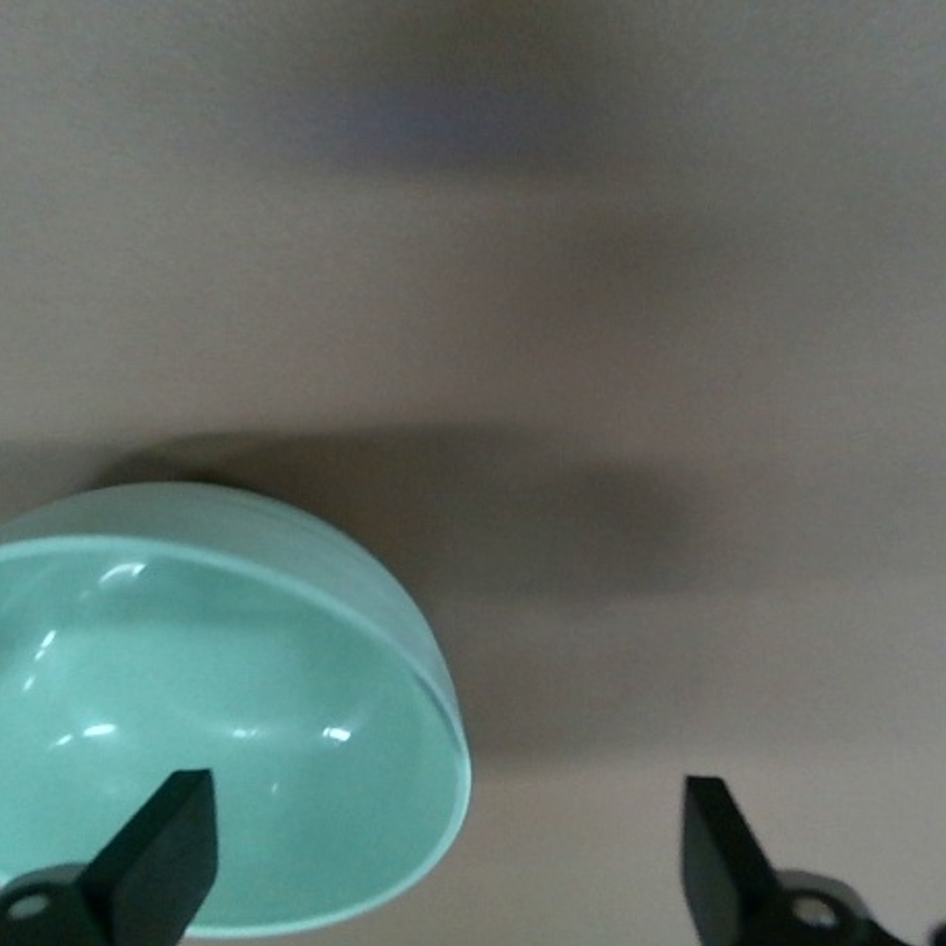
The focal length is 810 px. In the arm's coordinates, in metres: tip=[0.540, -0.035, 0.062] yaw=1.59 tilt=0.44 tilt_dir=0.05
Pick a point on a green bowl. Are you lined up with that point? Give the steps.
Green bowl: pixel (142, 631)
Where the gripper would land: (457, 753)
Offset right in the picture ~ -0.087 m
Offset up in the picture ~ -0.006 m, ignoring height (the point only appears above the landing spot because of the viewpoint)
Picture right, in the arm's axes = (cos(yaw), sin(yaw)) = (cos(1.59), sin(1.59)) = (-0.019, 1.000)
Picture up, in the arm's axes = (-sin(yaw), cos(yaw)) = (-1.000, -0.019)
Move = offset right * picture right + offset up * picture up = -0.087 * (-0.019, 1.000) + (-0.006) * (-1.000, -0.019) = (0.008, -0.087) m
Target = tip + move = (0.540, -0.035) + (0.008, -0.087) = (0.548, -0.122) m
Distance to move = sqrt(0.008**2 + (-0.087)**2) = 0.087 m
Lined up (within 0.02 m)? 0.087 >= 0.02, so no
